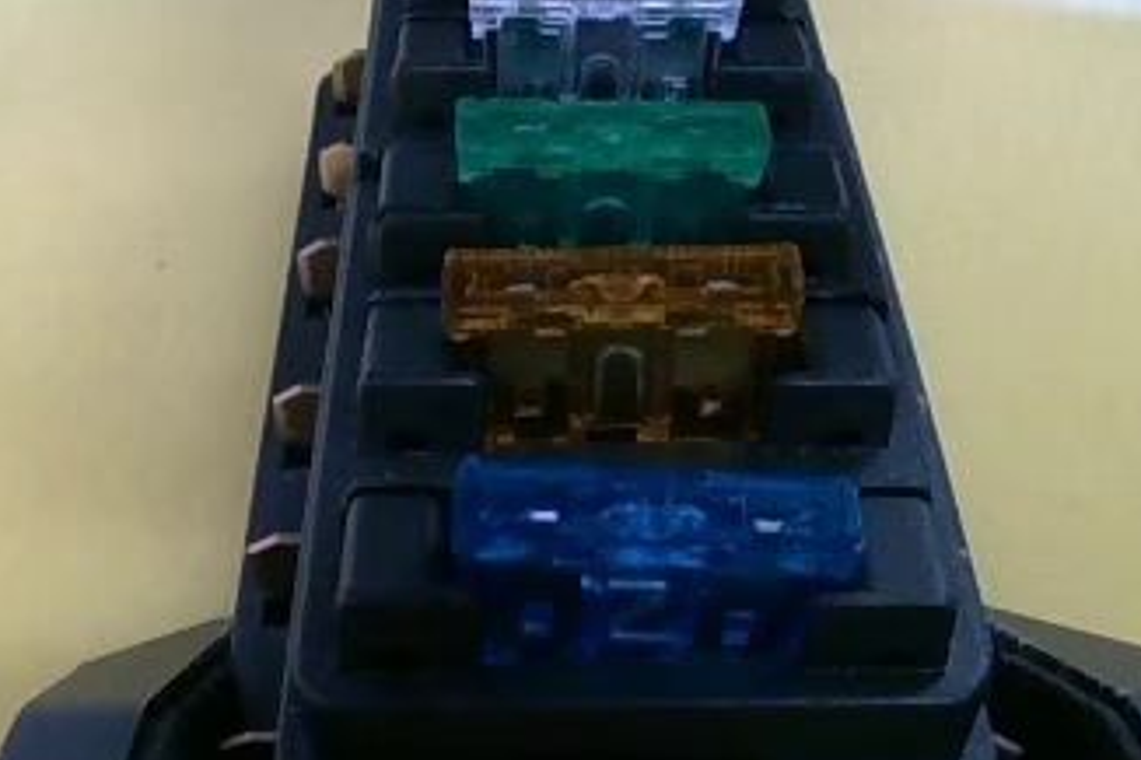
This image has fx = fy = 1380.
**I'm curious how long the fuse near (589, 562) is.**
Maybe 0.8 inches.

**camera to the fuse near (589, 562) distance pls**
About 2.8 inches from the camera.

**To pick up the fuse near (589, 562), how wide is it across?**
The fuse near (589, 562): about 0.4 inches.

